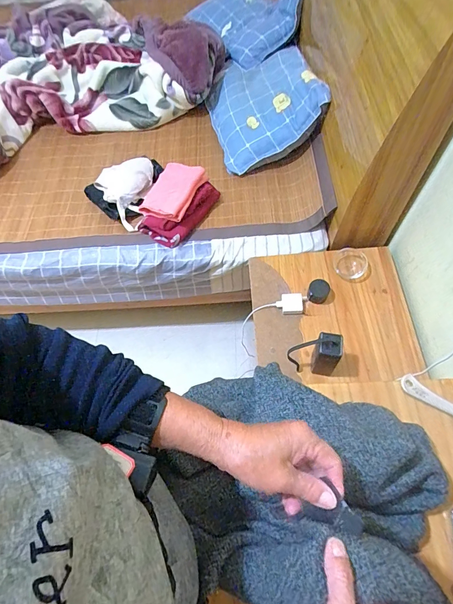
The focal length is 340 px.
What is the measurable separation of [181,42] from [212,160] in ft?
1.31

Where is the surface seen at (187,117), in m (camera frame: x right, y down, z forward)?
(-0.157, -0.730, 1.352)

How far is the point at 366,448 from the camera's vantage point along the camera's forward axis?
0.39m

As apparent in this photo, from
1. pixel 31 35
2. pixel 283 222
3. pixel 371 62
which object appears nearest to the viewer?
pixel 371 62

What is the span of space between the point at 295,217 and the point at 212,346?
2.100ft

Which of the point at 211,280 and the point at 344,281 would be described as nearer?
the point at 344,281

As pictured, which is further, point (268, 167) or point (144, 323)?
point (144, 323)

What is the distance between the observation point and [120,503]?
10.70 inches

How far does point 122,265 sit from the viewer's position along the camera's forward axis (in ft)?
3.45

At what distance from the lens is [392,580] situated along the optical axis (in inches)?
11.58

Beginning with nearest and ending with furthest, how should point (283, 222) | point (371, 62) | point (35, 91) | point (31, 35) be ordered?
point (371, 62), point (283, 222), point (35, 91), point (31, 35)

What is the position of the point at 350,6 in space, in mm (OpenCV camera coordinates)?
(328, -786, 907)

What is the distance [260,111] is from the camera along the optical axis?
3.784 ft

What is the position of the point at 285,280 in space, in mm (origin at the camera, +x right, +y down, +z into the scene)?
(164, -59, 959)

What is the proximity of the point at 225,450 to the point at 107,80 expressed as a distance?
151.2cm

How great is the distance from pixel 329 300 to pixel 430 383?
0.39 meters

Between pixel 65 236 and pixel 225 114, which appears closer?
pixel 65 236

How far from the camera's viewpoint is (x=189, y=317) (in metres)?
1.42

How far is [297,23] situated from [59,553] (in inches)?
65.47

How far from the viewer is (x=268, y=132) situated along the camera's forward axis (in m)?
1.12

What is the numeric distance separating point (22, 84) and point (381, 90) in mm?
1198

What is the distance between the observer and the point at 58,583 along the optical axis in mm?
191

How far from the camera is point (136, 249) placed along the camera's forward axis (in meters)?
1.06
